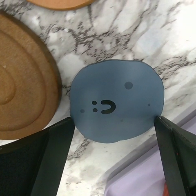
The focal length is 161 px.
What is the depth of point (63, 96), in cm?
14.0
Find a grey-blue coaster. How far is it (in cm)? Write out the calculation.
Location: (116, 106)
Edges: (69, 101), (163, 101)
Size in pixels = 163 - 69 = 94 px
Real size ≈ 8.2 cm
Depth = focal length × real size / size in pixels = 161 × 8.2 / 94 = 14.0 cm
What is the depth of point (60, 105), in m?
0.144
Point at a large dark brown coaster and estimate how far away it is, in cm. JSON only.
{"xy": [14, 98], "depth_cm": 13.0}
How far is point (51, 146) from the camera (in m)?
0.100
